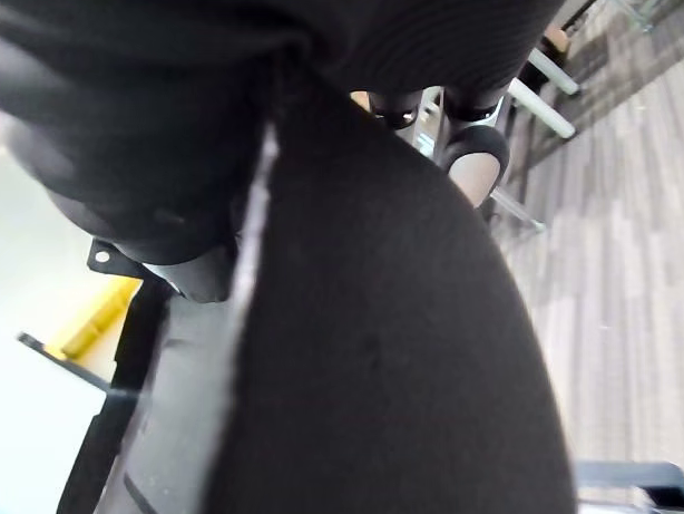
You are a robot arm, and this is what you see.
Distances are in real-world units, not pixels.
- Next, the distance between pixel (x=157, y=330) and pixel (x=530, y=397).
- 11.5 centimetres
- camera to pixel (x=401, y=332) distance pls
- 5.9 centimetres
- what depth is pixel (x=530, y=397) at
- 6.2 centimetres
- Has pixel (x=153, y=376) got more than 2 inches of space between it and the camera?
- yes
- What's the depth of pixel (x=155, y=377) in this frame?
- 11.4 centimetres
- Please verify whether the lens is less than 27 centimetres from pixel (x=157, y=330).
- yes
